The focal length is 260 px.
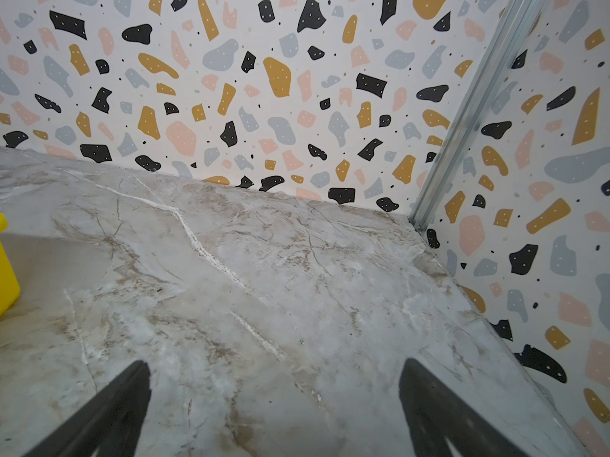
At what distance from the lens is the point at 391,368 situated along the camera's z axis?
0.818 feet

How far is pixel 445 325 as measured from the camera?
0.314 metres

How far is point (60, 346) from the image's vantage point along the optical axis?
183 millimetres

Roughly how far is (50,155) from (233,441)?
0.541 m

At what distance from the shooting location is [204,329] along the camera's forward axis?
0.229 m

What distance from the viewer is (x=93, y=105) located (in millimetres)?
419

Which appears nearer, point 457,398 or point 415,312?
point 457,398

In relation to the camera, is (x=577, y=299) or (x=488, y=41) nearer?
(x=577, y=299)

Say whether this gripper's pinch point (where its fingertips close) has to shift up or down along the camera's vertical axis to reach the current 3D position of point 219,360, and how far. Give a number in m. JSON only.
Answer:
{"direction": "down", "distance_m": 0.054}

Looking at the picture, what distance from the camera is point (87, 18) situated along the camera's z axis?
36.2cm

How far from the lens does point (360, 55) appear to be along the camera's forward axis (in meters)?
0.434

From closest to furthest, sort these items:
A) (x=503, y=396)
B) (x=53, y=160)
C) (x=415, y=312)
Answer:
(x=503, y=396)
(x=415, y=312)
(x=53, y=160)

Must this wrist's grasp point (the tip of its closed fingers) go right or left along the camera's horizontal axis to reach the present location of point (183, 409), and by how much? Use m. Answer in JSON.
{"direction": "left", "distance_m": 0.077}

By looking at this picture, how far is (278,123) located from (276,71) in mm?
78

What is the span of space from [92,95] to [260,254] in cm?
41.2

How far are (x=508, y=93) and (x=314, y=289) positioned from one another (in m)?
0.418

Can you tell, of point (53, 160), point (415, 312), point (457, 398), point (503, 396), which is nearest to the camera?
point (457, 398)

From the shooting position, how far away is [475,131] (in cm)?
48.1

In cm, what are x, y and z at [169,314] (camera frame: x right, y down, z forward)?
(-13.0, 7.7, 23.1)

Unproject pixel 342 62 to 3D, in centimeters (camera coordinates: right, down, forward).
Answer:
(5.9, -25.8, 43.6)

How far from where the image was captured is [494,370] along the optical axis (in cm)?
27.8

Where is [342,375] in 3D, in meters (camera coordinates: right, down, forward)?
(0.031, 0.120, 0.230)

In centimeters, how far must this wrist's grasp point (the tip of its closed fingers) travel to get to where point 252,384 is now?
13.1

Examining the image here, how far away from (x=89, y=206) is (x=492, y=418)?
1.644ft

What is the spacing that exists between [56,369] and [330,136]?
472 millimetres

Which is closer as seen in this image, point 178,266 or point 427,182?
point 178,266

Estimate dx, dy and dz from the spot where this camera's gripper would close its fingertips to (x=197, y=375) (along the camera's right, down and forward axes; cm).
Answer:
(-7.6, 5.9, 10.1)
